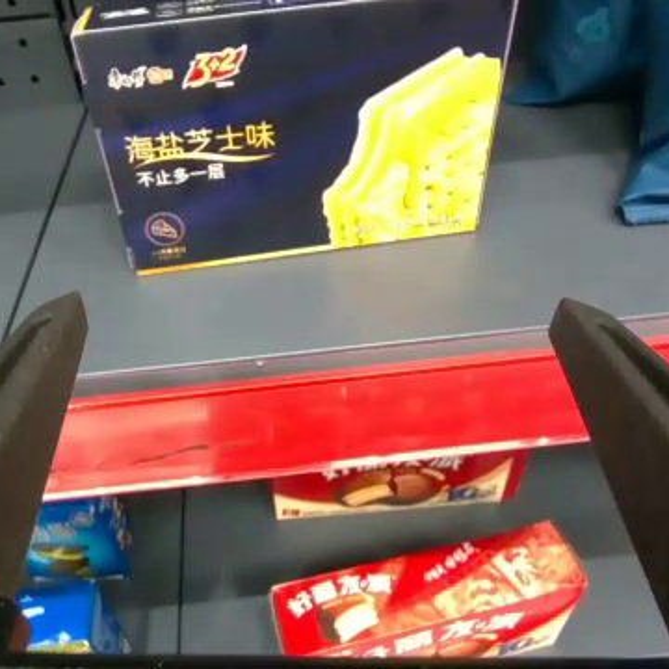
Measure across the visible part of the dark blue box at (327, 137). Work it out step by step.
Actual size ~ 17.1 cm
Edge pixels: (99, 137), (493, 137)
Size in pixels = 493 - 99 = 394 px
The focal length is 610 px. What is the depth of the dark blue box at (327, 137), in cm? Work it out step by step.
Distance = focal length * actual size / size in pixels = 610 * 17.1 / 394 = 26.5 cm
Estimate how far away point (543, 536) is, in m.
0.51
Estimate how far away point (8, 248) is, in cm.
30.5
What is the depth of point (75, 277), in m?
0.28
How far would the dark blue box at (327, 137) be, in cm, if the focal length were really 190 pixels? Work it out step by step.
Distance = focal length * actual size / size in pixels = 190 * 17.1 / 394 = 8.2 cm
